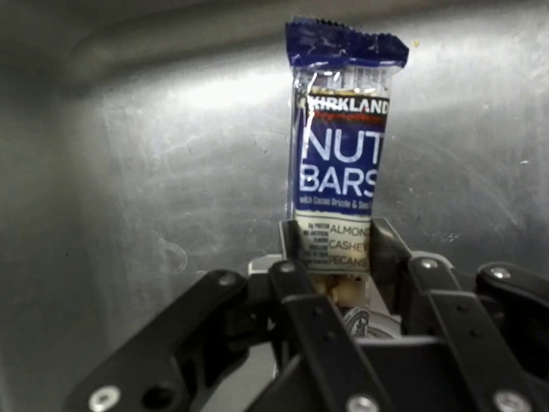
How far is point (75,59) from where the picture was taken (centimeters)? 27.2 cm
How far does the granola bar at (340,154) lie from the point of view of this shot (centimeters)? 15.7 cm
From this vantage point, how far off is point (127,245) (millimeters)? 315 mm
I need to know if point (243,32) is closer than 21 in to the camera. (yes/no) yes
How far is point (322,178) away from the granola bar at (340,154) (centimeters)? 1.1 cm
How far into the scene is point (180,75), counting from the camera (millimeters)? 291 mm
